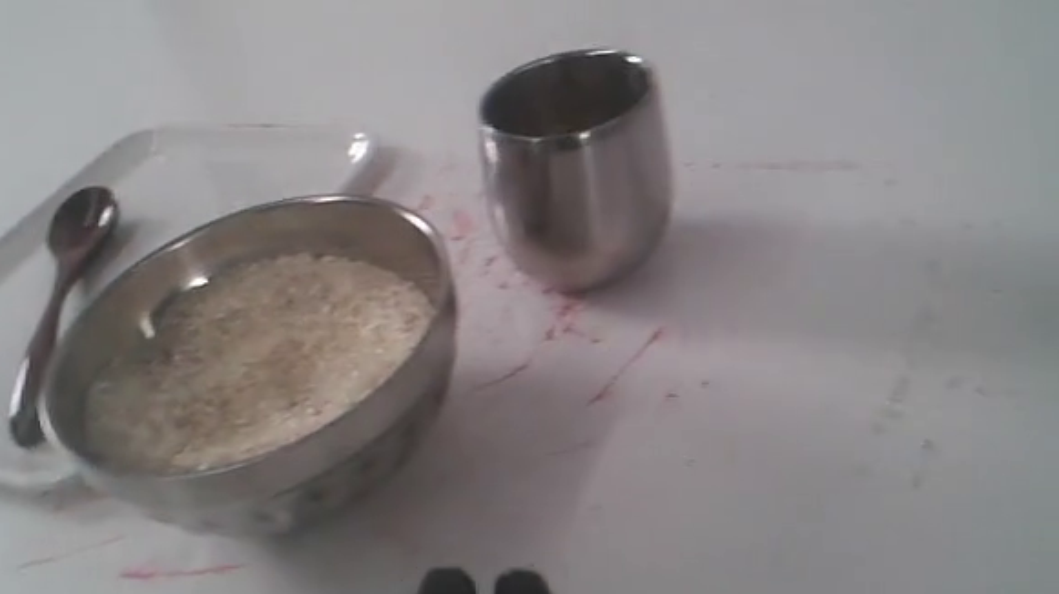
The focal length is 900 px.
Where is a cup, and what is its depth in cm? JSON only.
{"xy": [575, 153], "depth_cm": 32.8}
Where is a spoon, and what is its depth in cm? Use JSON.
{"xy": [84, 221], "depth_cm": 49.5}
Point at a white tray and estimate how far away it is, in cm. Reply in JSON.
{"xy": [181, 175], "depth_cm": 53.9}
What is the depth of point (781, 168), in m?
0.430
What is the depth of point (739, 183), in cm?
42.8
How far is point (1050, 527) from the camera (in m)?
0.271
